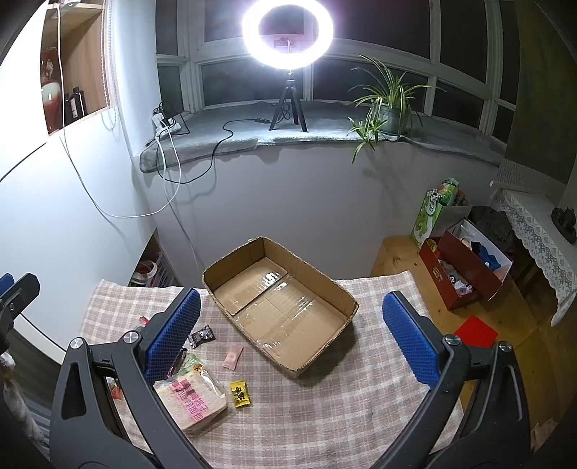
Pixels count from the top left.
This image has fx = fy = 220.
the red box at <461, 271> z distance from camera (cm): 61.6
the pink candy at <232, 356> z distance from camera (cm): 32.3
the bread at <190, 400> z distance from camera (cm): 22.5
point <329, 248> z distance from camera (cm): 91.5
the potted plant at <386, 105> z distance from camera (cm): 54.7
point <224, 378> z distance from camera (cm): 29.4
